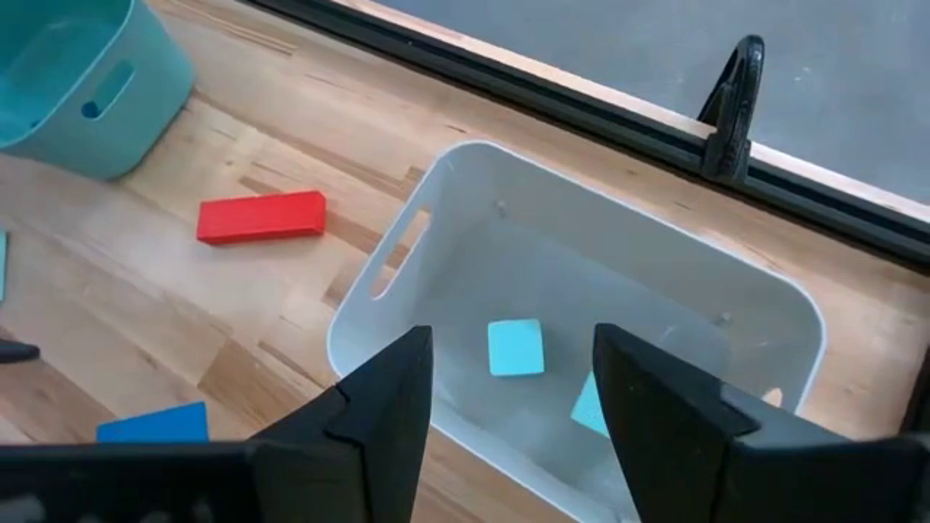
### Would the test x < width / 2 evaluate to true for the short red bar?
Yes

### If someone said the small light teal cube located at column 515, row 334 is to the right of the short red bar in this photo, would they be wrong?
No

